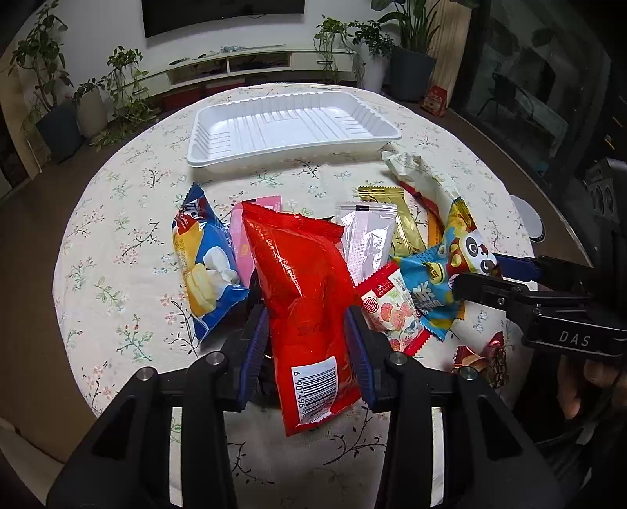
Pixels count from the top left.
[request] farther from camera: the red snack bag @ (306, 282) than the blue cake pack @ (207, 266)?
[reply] no
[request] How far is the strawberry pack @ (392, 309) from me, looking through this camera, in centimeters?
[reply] 13.5
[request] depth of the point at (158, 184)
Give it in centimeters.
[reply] 23.3
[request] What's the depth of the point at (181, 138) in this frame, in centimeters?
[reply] 30.2
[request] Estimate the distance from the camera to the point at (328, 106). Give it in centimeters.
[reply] 36.6
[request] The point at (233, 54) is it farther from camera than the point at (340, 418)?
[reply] yes
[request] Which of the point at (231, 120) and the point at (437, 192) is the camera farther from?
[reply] point at (231, 120)
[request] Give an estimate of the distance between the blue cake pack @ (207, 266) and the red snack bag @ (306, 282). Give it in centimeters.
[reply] 6.8
